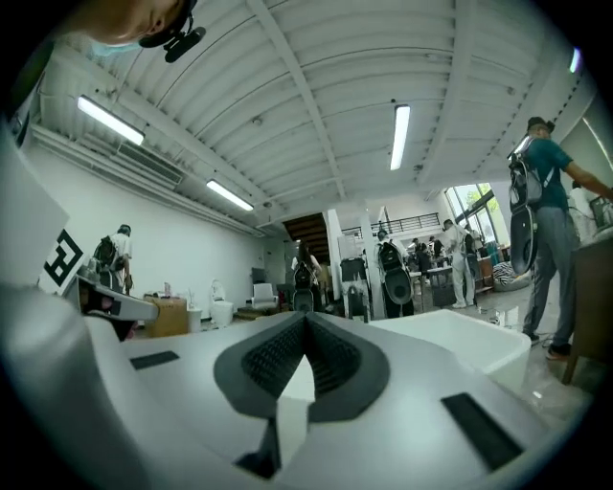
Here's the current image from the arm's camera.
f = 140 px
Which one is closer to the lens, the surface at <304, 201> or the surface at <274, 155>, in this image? The surface at <274, 155>.
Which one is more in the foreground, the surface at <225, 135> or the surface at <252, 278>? The surface at <225, 135>.
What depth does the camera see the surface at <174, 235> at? 2.42 m.
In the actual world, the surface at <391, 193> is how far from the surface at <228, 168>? 3.45 m.
